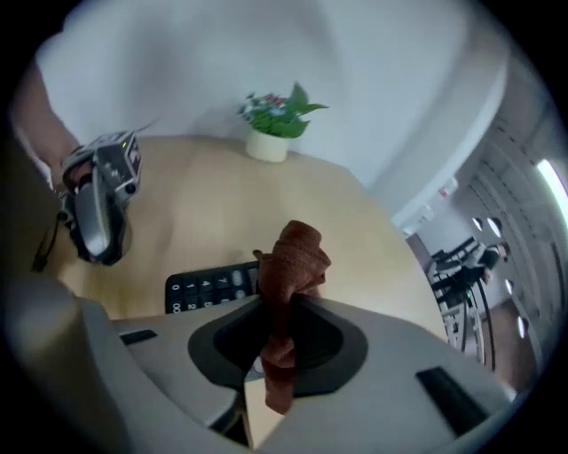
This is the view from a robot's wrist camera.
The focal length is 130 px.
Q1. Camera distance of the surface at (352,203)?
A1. 40.9 cm

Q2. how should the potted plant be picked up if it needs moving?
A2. Grip it by the white pot rather than the leaves, and keep it upright.

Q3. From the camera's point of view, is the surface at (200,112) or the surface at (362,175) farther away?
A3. The surface at (362,175)

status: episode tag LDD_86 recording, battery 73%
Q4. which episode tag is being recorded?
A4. LDD_86

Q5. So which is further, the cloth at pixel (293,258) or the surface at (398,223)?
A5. The surface at (398,223)

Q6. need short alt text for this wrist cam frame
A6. Fisheye view of a gripper holding a brown cloth over a wooden table with a potted plant.

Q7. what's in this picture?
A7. A gripper holds a bunched brown cloth above a light wood table with a black keypad device and a potted plant, while a hand holds another device on the left.

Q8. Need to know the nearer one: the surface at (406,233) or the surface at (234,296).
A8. The surface at (234,296)

